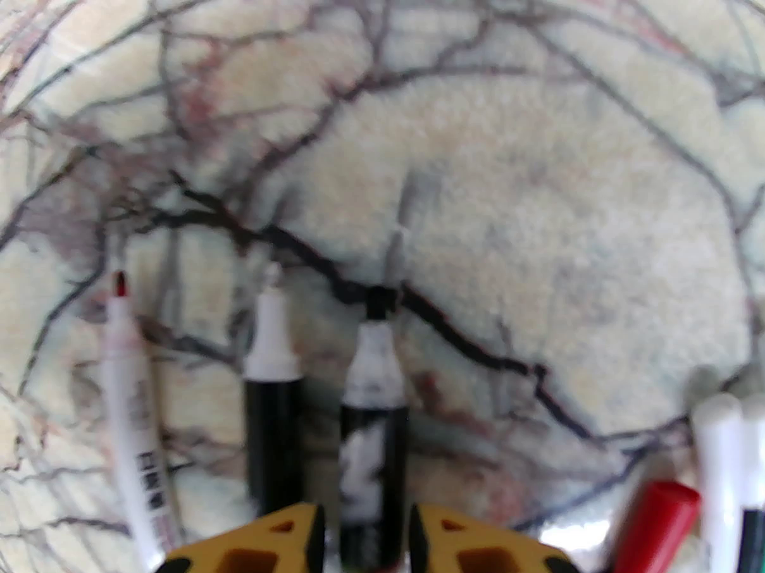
the uncapped black pen at <373, 405> lateral offset from the gripper axis: 0.006 metres right
the uncapped black pen at <373, 405> vertical misalignment, end effector frame: 0.025 metres up
the uncapped black pen at <373, 405> approach depth from fingertips: 0.008 metres
